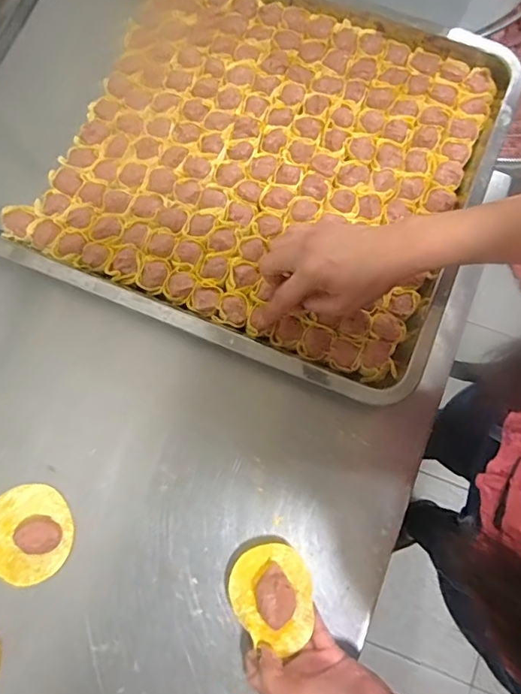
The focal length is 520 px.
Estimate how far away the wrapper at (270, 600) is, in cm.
43.4
